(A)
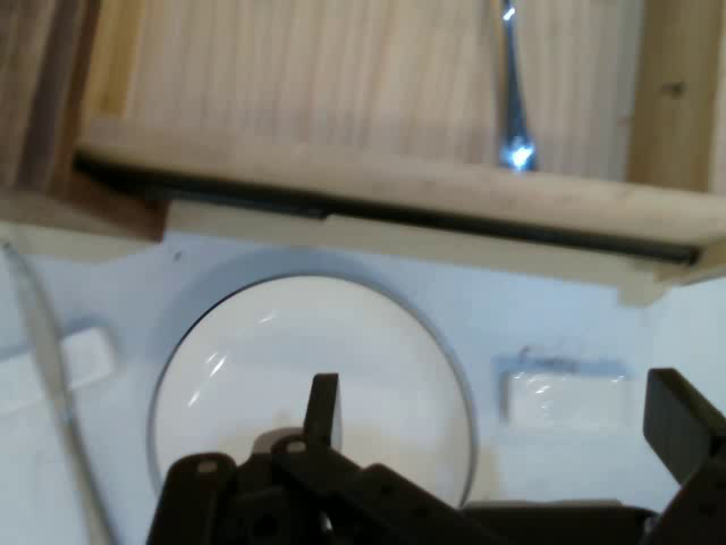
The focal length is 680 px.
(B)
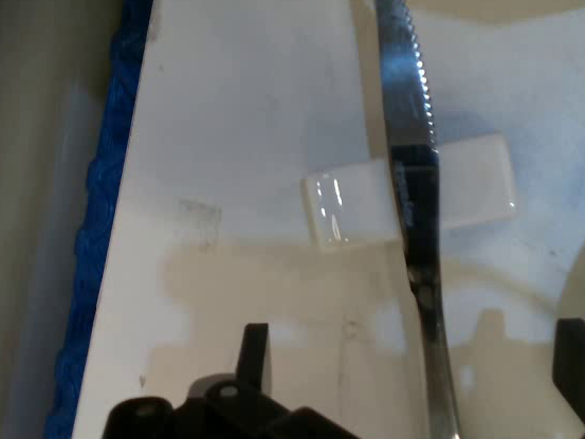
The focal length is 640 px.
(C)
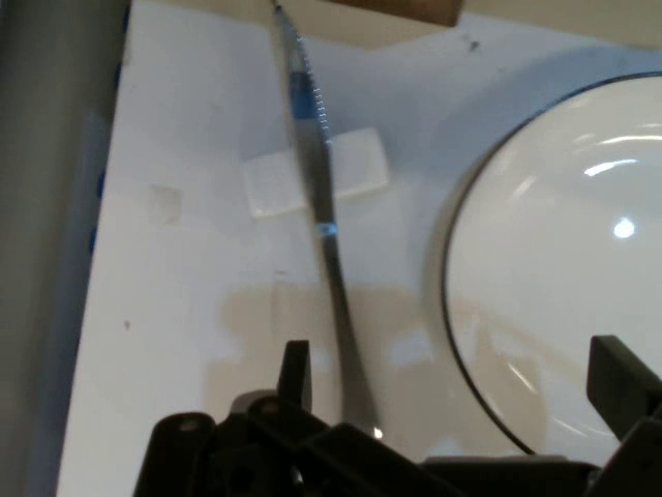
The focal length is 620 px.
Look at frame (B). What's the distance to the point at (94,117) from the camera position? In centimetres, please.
61.2 cm
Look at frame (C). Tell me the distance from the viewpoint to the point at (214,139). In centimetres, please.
33.8 cm
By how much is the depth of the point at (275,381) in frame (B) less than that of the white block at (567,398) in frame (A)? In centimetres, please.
14.2 cm
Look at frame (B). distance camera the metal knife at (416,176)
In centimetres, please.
22.9 cm
